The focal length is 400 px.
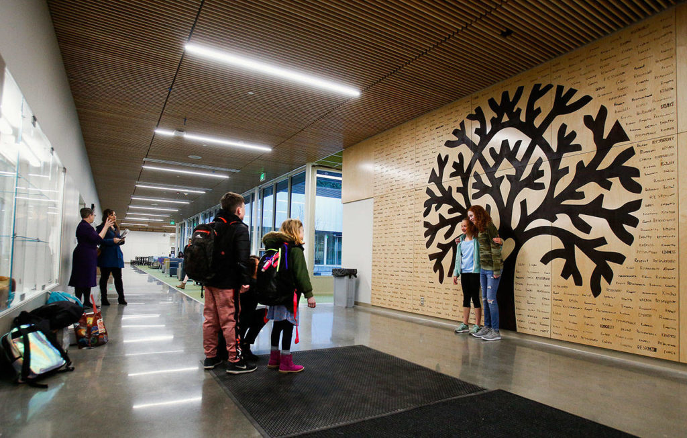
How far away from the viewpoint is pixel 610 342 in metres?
3.95

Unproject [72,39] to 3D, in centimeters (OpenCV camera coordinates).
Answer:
(-312, -206, 455)

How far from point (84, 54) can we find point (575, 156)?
5.96 metres

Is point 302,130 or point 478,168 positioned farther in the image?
point 302,130

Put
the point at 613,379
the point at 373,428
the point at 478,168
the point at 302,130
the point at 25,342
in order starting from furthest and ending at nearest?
the point at 302,130, the point at 478,168, the point at 613,379, the point at 25,342, the point at 373,428

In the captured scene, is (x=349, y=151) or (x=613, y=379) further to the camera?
(x=349, y=151)

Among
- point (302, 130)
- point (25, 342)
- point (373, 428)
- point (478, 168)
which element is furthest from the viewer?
point (302, 130)

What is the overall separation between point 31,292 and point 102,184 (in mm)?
11811

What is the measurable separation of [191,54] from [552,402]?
506 centimetres

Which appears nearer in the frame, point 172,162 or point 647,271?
point 647,271

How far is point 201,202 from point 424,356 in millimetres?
15852

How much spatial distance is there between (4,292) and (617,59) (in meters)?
5.86

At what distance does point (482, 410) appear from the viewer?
2.45m

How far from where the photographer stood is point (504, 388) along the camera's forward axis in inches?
115

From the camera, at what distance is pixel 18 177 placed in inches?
119

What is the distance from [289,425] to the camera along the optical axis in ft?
7.14

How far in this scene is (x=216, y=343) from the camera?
3277 millimetres

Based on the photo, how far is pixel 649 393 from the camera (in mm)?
2877

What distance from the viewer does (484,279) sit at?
487 centimetres

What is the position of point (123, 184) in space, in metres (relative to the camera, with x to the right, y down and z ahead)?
(-7.76, -1.22, 13.98)

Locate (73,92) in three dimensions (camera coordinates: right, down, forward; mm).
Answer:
(-4120, -1929, 6035)

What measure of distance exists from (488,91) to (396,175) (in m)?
2.20

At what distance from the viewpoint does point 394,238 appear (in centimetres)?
710
